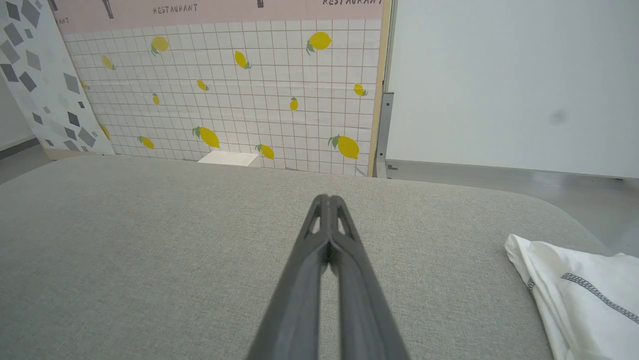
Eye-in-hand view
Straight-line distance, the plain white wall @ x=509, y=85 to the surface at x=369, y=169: 0.59 m.
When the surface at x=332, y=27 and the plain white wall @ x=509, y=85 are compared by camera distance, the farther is the plain white wall @ x=509, y=85.
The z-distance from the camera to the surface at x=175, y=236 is 0.31 m.
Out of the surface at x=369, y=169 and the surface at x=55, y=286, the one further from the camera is the surface at x=369, y=169.
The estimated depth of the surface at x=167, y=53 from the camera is 0.89 m.
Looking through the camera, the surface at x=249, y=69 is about 0.87 m away.
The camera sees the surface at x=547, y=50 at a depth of 0.80 m.
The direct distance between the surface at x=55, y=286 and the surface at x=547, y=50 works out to 1.32 m.
